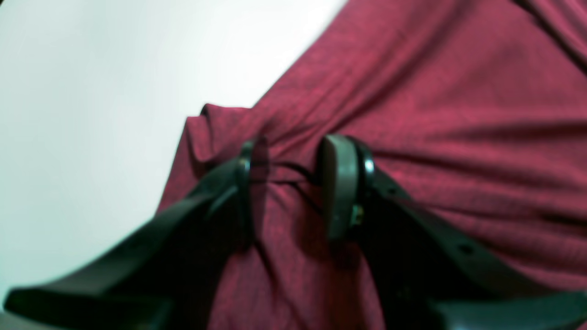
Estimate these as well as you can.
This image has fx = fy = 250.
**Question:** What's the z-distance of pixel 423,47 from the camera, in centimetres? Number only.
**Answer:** 13.2

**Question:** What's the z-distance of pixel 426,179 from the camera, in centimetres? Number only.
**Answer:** 12.3

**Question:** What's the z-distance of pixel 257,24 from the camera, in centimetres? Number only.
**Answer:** 13.3

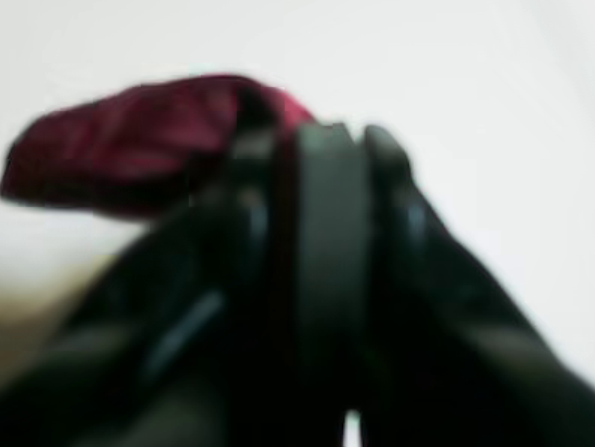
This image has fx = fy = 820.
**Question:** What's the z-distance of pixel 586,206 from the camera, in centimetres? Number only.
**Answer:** 26.0

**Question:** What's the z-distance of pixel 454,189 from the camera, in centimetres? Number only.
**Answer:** 24.8

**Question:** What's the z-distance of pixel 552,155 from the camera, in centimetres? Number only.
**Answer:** 26.4

